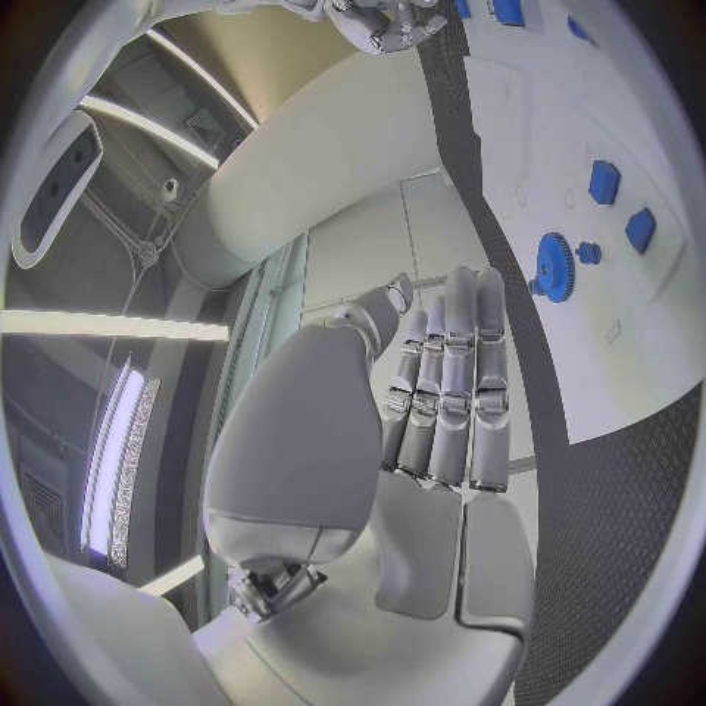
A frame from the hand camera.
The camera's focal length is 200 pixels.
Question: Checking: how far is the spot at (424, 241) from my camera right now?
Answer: Approx. 48.6in.

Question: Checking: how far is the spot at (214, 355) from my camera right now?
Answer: Approx. 51.8in.

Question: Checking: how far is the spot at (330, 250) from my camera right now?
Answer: Approx. 60.2in.

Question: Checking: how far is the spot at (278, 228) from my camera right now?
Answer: Approx. 52.7in.

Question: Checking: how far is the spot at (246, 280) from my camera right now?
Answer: Approx. 58.8in.

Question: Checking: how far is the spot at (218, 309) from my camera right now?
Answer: Approx. 63.5in.

